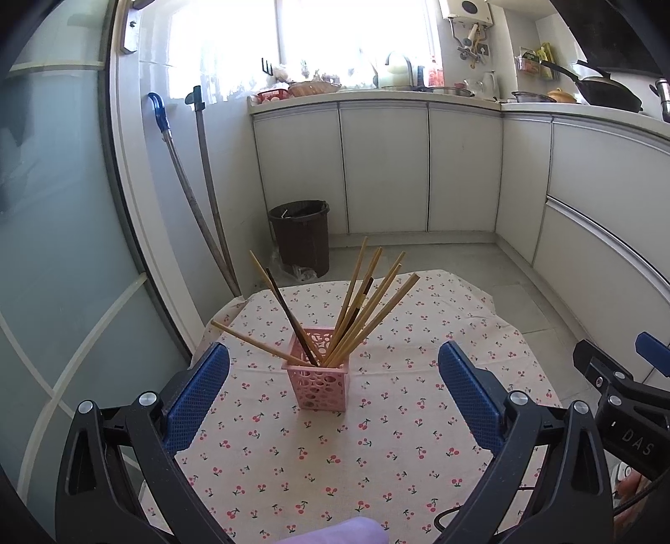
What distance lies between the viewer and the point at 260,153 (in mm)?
1095

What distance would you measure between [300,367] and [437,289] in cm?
37.6

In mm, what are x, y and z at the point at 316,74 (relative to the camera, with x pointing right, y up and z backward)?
(-123, 1306, -1325)

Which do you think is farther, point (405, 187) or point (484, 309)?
point (405, 187)

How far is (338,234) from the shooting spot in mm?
1301

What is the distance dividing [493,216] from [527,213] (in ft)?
0.960

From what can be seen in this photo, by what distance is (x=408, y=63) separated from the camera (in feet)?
3.622

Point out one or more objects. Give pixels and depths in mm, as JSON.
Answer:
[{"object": "cherry-print tablecloth", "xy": [335, 451], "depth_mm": 272}, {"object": "pink holder", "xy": [319, 376], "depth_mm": 285}]

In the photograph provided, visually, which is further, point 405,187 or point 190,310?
point 405,187

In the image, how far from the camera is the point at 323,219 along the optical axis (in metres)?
1.024

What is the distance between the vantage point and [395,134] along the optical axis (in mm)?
1016

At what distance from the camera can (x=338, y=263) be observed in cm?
122.2

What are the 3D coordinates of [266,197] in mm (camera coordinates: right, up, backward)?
(-344, 375, -1212)

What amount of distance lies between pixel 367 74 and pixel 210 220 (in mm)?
1414

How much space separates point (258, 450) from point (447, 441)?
250 millimetres

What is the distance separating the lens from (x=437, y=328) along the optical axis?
435 millimetres

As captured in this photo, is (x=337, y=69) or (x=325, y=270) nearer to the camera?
(x=325, y=270)

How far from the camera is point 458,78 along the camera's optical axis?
119.4cm
